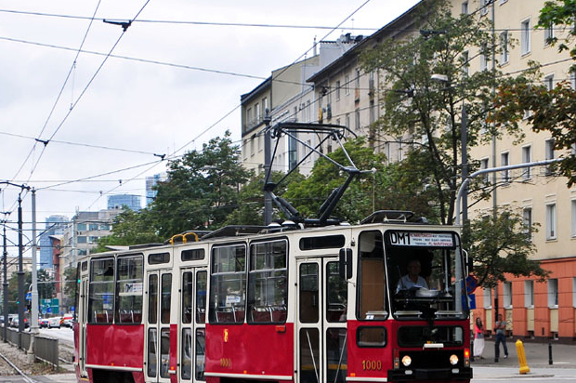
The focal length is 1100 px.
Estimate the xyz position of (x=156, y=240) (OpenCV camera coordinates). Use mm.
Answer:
(-7992, 2964, 66805)

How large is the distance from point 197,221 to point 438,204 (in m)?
25.8

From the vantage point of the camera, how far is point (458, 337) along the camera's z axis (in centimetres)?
1599

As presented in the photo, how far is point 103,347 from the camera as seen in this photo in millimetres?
22831

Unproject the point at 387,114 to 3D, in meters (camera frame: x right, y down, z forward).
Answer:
(3.48, -2.67, 38.60)

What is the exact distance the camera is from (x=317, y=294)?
16714 millimetres

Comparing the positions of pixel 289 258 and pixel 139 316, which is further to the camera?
pixel 139 316

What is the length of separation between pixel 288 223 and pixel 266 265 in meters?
0.93

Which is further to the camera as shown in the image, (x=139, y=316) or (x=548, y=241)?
(x=548, y=241)

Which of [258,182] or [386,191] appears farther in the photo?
[258,182]

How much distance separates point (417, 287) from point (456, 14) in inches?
1853

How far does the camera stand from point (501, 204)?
58.0 m

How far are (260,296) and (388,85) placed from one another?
128ft

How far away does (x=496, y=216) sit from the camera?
4293cm

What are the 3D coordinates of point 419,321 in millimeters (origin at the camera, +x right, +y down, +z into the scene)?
(1876, 1850, 15704)

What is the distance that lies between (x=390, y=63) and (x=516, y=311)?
2350cm

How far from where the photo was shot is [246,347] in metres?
18.1

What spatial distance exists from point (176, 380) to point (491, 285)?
23738mm

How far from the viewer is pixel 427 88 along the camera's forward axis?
38.0 metres

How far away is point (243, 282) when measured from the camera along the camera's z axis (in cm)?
1852

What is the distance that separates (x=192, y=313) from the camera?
64.9 feet

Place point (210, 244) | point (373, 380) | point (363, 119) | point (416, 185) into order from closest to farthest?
point (373, 380)
point (210, 244)
point (416, 185)
point (363, 119)

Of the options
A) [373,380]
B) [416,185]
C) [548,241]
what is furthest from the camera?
[548,241]
